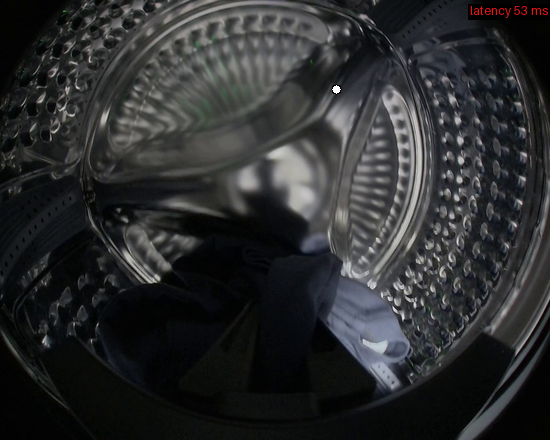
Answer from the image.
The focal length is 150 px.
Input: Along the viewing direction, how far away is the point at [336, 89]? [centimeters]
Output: Approx. 9.8 cm.
